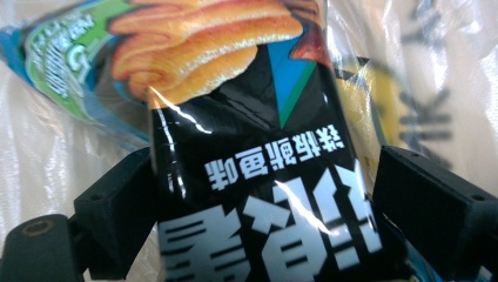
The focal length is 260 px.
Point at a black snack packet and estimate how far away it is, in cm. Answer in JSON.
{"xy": [268, 219], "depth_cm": 5.6}
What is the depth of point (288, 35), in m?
0.073
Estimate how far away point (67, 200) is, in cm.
13.9
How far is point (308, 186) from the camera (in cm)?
5.9
